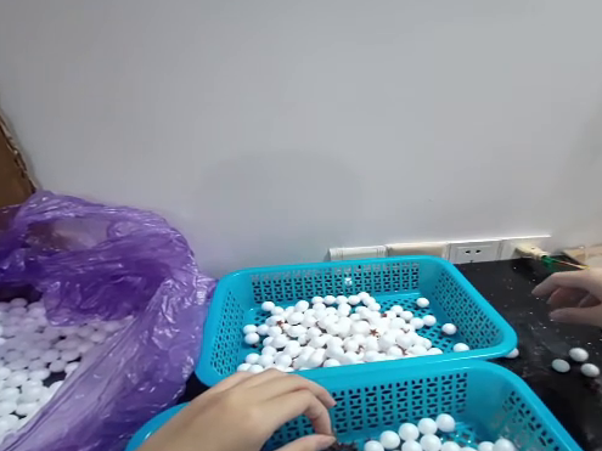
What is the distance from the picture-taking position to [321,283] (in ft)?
1.619

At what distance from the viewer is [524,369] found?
0.360m

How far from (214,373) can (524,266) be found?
501mm

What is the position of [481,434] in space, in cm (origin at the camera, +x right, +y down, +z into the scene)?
(14.8, 22.6, 30.0)

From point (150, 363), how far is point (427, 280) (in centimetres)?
33.9

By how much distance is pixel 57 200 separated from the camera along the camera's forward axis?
0.418 metres

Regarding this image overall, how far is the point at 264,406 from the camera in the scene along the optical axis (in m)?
0.231

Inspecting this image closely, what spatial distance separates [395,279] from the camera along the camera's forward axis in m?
0.498

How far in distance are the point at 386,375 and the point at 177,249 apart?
224mm

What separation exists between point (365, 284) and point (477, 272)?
19.6 cm

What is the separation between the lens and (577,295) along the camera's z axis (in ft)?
1.097

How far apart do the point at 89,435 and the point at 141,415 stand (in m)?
0.032

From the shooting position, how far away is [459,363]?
0.303 meters

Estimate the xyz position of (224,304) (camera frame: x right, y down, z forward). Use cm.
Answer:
(-8.1, 11.4, 43.9)

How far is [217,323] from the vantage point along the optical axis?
1.309 feet

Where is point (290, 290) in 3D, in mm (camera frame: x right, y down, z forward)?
(-11, 109, 494)

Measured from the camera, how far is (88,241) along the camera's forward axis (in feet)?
1.545
